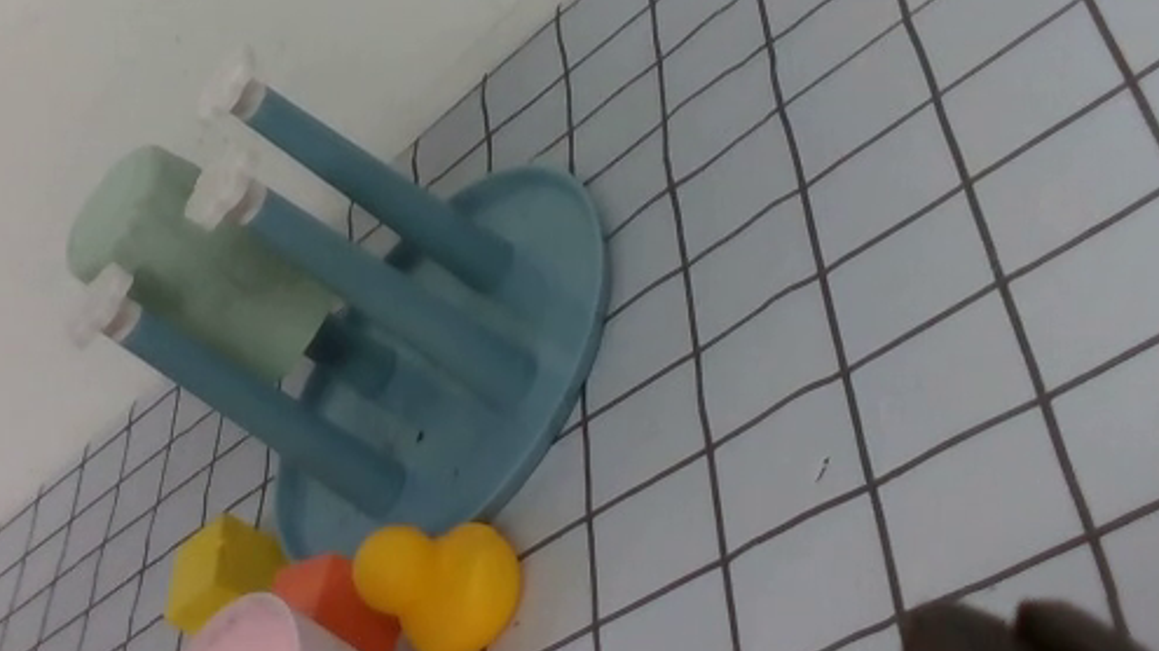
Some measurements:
> After rotating the frame by 180°, which direction from the yellow duck, right or left, would you look to find the yellow block at pixel (230, 560)?
A. right B. left
A. right
> Would a coin placed midway between the yellow block at pixel (230, 560) and the yellow duck be on the right of the yellow duck in the photo?
A. no B. yes
A. no
